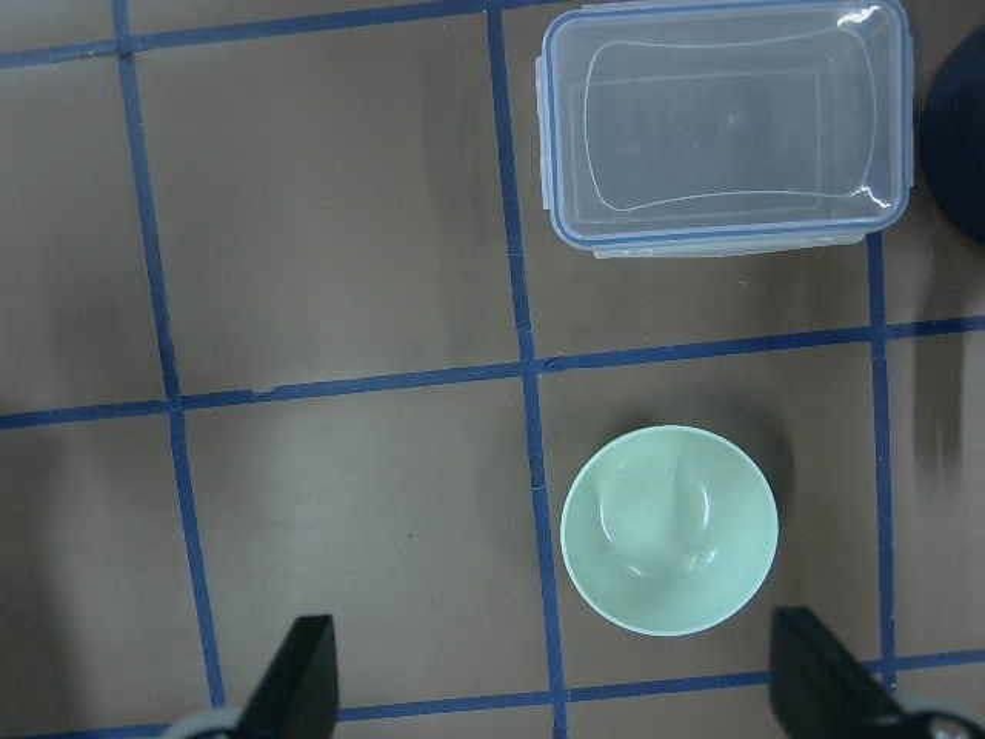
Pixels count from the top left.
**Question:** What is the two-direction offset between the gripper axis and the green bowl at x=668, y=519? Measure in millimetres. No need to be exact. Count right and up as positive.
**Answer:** (107, -83)

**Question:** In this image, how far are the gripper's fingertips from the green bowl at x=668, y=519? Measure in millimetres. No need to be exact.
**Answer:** 357

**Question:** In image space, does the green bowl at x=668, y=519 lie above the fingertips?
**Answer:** yes

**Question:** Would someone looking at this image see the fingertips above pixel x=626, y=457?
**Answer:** no

